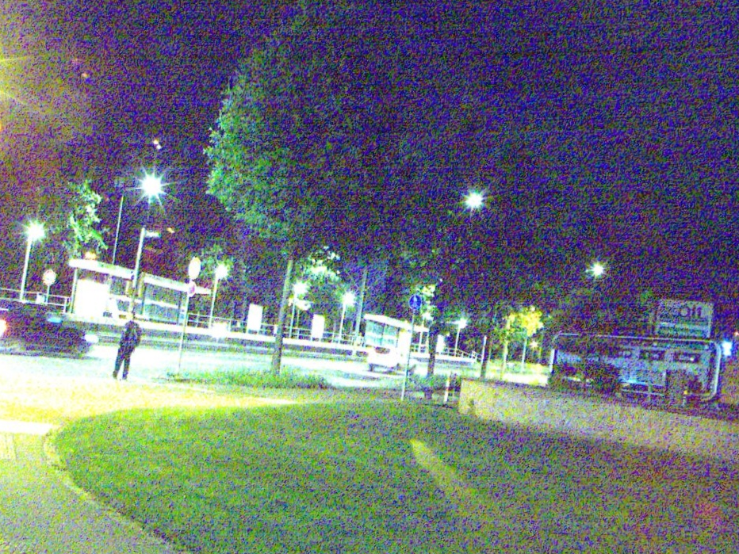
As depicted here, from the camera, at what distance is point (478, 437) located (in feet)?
23.9

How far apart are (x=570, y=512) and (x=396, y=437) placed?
201 centimetres

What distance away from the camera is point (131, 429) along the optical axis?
877 cm

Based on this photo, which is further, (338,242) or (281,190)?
(338,242)

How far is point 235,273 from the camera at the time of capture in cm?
7294

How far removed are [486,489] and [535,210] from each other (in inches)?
1498

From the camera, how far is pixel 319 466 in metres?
6.55

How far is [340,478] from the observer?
626 centimetres

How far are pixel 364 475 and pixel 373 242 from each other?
796 inches

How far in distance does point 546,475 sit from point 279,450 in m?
2.33

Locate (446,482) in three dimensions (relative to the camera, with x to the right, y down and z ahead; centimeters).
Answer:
(59, 156, 623)

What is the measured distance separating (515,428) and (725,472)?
1749 millimetres

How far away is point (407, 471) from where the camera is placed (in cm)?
645

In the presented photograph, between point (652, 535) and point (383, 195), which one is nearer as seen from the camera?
point (652, 535)

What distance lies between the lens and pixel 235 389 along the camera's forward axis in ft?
64.9

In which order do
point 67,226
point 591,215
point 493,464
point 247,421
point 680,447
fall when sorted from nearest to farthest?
point 493,464
point 680,447
point 247,421
point 67,226
point 591,215

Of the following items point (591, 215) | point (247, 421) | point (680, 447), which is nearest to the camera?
point (680, 447)

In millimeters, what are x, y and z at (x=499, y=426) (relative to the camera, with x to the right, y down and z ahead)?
(1227, 1394, 7724)

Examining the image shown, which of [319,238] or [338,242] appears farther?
[338,242]

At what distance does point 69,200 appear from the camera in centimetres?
5408

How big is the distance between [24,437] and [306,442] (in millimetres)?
3357

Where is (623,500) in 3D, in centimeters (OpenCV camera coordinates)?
(187, 161, 603)

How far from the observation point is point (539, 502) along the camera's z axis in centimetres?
594
